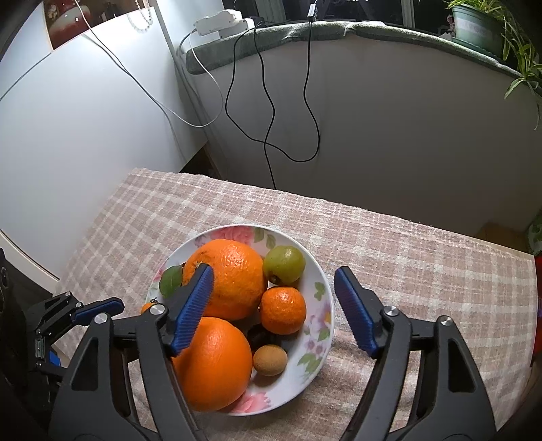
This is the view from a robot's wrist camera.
Locate a green fruit and estimate the distance from the camera (inches). Don't guess: give "none" if it isn't shown.
column 284, row 260, 6 inches
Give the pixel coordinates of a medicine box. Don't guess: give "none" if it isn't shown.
none
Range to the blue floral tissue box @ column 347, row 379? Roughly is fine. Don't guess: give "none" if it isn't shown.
none
At which pixel can you see a big orange, and how far away, in inches? Don't guess: give "none" if it isn't shown.
column 230, row 278, 6 inches
